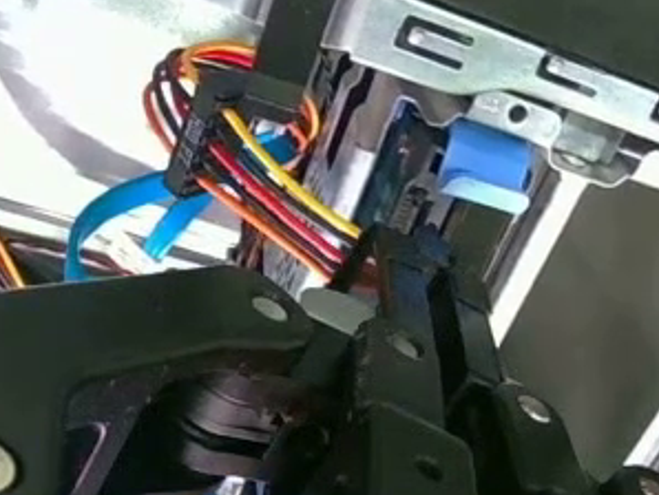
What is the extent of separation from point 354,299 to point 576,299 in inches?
6.26

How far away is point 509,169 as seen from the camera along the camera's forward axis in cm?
16.4

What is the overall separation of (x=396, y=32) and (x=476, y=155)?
32mm

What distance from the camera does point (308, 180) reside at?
22.3 centimetres

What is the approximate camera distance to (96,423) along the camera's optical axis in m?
0.091

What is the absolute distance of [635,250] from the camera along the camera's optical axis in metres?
0.243

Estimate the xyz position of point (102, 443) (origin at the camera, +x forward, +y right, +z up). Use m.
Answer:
(0.094, -0.025, -0.021)

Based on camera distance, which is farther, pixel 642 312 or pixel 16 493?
pixel 642 312

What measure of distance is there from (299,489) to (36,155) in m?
0.243

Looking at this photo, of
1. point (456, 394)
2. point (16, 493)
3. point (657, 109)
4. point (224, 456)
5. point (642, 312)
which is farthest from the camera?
point (642, 312)

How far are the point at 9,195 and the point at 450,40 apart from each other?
0.231m

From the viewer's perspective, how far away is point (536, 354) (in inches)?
11.45

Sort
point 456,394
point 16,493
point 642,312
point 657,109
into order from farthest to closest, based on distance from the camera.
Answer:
point 642,312
point 657,109
point 456,394
point 16,493

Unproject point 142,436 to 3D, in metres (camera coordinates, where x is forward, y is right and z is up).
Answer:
(0.105, -0.022, -0.023)

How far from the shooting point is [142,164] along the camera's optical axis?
0.326m

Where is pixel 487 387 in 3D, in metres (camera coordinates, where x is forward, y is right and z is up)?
(0.128, 0.023, -0.021)

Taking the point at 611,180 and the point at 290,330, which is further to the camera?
the point at 611,180

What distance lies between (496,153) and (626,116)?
0.079 ft

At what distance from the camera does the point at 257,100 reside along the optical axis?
0.470ft

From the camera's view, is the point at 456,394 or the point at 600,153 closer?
the point at 456,394

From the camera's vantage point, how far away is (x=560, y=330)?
277mm

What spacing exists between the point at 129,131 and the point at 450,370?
216mm

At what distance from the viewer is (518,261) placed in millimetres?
177
